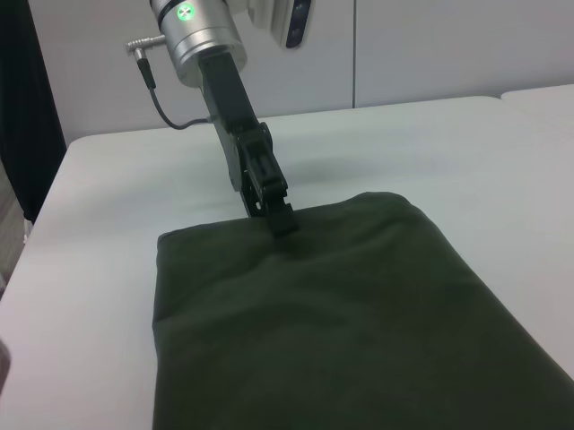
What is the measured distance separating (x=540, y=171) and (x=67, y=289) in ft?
1.534

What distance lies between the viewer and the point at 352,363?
1.064 feet

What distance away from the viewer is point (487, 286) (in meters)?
0.396

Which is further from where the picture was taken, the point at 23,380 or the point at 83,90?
the point at 83,90

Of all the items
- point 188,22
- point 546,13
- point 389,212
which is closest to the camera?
point 188,22

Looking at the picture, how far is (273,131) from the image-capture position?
2.383 feet

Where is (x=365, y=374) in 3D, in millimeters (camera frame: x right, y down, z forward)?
(43, 91, 317)

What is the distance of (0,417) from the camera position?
1.023 ft

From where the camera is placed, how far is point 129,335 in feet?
1.223

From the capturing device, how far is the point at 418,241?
1.423 feet

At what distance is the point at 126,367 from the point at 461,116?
564 mm

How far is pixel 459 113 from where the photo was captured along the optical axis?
753 mm

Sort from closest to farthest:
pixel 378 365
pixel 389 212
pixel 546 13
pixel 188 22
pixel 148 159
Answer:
1. pixel 378 365
2. pixel 188 22
3. pixel 389 212
4. pixel 148 159
5. pixel 546 13

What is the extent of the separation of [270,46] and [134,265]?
41.3 centimetres

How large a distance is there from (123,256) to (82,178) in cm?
19.0

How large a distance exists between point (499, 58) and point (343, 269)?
557mm

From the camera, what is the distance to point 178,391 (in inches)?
12.18

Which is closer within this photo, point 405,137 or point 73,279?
point 73,279

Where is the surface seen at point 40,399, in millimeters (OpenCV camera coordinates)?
(-148, 108, 323)

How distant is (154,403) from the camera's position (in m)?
0.305

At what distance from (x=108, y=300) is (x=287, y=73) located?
46.3 centimetres

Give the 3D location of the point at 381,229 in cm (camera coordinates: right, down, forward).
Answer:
(7.7, 1.1, 46.7)

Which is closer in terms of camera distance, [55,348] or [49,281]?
[55,348]
